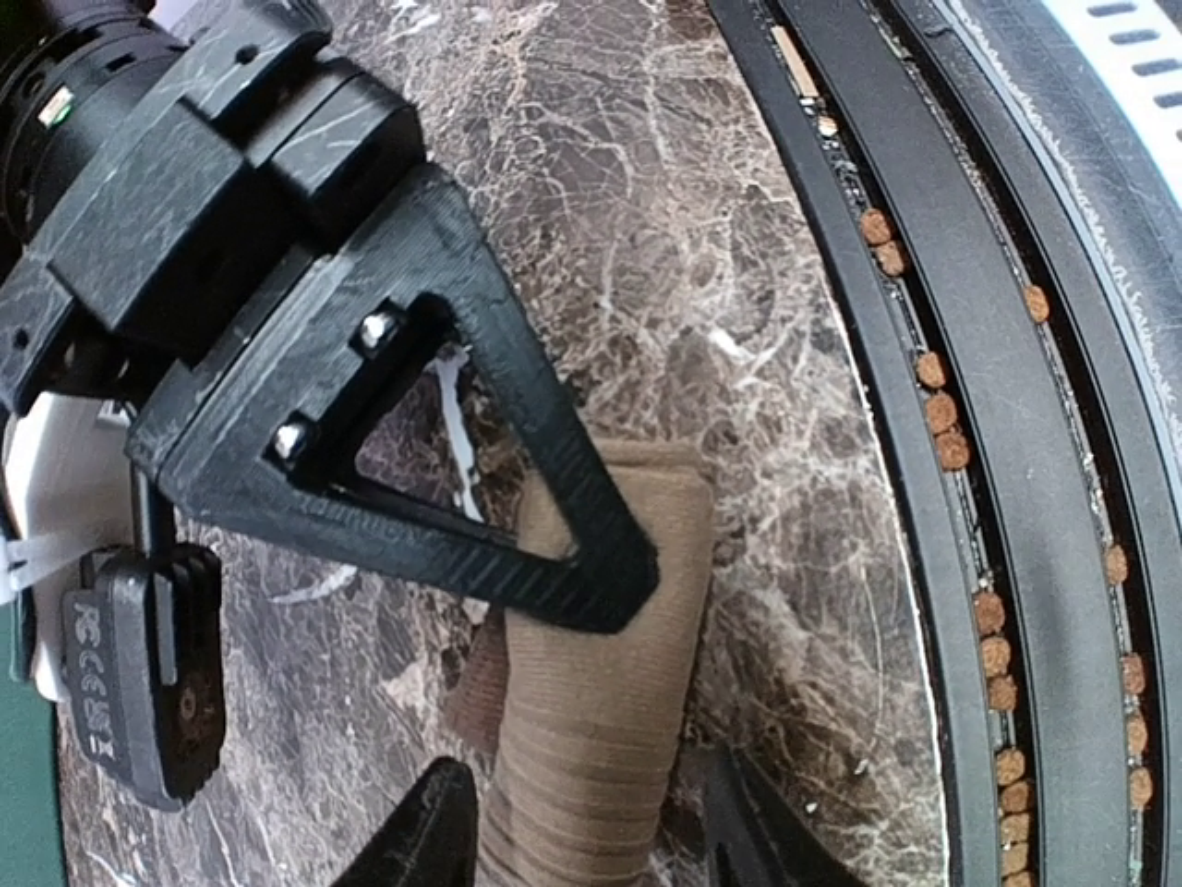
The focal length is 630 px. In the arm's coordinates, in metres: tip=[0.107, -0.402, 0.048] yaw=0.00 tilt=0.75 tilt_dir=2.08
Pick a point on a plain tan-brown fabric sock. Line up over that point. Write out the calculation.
Plain tan-brown fabric sock: pixel (593, 703)
Going straight down, the gripper lands at: (616, 763)
Gap right in the picture ≈ -0.003 m
Gap up in the picture ≈ 0.011 m
Picture right, in the arm's axes = (cos(yaw), sin(yaw)) = (cos(0.00), sin(0.00)) = (1.000, 0.000)
Picture up, in the arm's axes = (-sin(yaw), cos(yaw)) = (0.000, 1.000)
Move = gap right × picture right + gap up × picture up = -0.003 × (1.000, 0.000) + 0.011 × (0.000, 1.000) = (-0.003, 0.011) m
Target = tip + move = (0.107, -0.402) + (-0.003, 0.011) = (0.104, -0.391) m
Distance to move = √((-0.003)² + 0.011²) = 0.011 m
Lined up already (within 0.02 m)? 0.011 < 0.02, so yes
